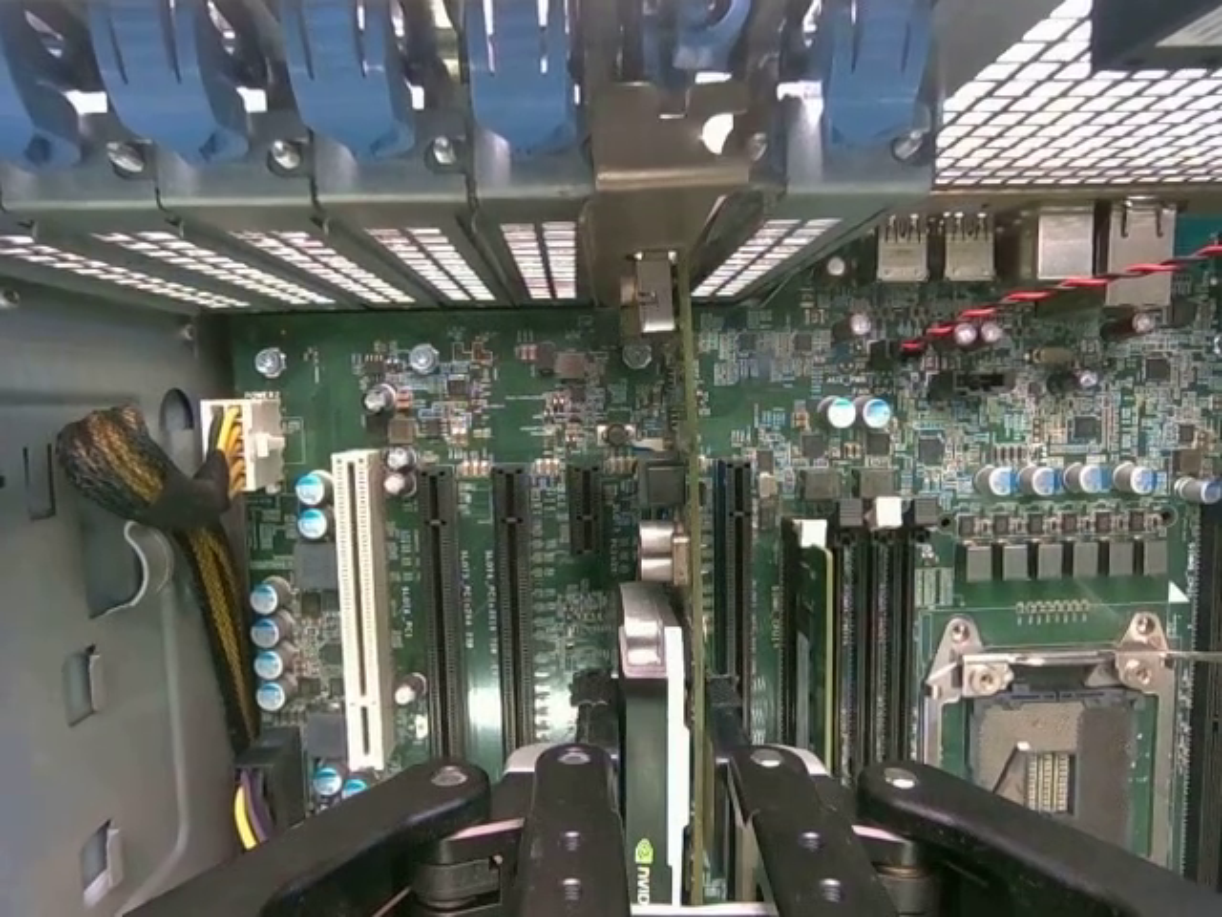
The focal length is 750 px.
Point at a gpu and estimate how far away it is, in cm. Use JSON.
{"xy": [653, 669], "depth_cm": 13.3}
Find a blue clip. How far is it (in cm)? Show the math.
Location: (516, 58)
Opposite edges: (471, 81), (572, 71)
Apparent span = √((572 − 471)² + (81 − 71)²) = 101 px
True span ≈ 1.2 cm
Distance = focal length × true span / apparent span = 750 × 1.2 / 101 = 8.9 cm
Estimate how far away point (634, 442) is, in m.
0.211
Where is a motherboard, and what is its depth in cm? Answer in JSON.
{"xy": [955, 383], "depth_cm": 20.1}
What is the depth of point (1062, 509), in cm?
21.6
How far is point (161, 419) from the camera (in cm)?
18.4
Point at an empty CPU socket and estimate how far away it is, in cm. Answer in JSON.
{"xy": [1041, 736], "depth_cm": 22.0}
